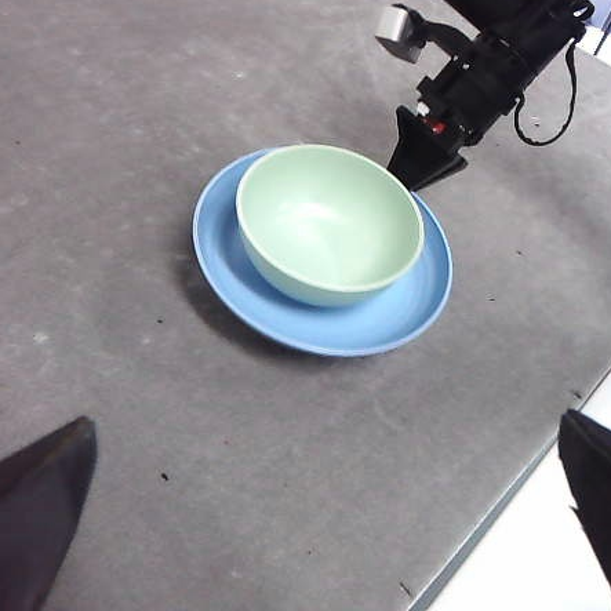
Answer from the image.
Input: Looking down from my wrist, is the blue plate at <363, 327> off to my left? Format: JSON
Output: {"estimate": false}
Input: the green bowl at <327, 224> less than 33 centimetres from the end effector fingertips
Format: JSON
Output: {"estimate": false}
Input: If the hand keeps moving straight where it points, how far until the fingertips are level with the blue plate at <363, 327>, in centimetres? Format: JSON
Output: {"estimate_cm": 33.5}
